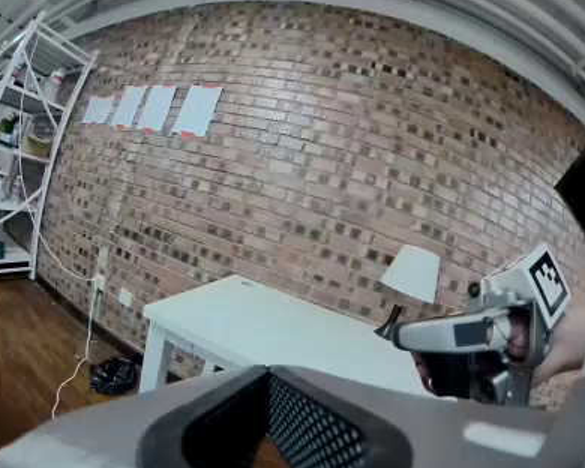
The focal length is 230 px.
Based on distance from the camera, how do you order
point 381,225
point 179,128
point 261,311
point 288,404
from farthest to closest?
point 179,128 → point 381,225 → point 261,311 → point 288,404

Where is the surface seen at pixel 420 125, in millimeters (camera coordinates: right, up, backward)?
(606, 511, -969)

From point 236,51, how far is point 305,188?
914 millimetres

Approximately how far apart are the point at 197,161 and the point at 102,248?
2.690 feet

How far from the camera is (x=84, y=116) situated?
1.187m

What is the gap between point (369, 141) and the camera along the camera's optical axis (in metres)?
0.988

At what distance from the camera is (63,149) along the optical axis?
1205mm

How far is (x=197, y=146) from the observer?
1.071 m

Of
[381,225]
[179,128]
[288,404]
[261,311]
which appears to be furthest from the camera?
[179,128]

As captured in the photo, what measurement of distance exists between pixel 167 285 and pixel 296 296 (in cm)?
67.2

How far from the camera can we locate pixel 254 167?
103.4 centimetres

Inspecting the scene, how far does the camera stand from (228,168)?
1046 millimetres

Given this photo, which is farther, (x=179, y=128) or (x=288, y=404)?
(x=179, y=128)

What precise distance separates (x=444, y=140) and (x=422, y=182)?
25.1 cm

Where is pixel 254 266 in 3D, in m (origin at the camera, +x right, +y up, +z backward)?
(-0.172, -0.147, -1.008)

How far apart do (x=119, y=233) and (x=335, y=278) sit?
3.997 ft

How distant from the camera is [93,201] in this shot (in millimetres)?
1134

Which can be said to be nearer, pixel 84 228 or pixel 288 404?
pixel 288 404

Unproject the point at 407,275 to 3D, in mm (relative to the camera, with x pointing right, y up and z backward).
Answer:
(412, -141, -772)

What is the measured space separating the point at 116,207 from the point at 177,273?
0.597 meters

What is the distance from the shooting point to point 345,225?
98.0 cm

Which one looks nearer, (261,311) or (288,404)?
(288,404)

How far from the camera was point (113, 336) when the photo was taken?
3.456 ft
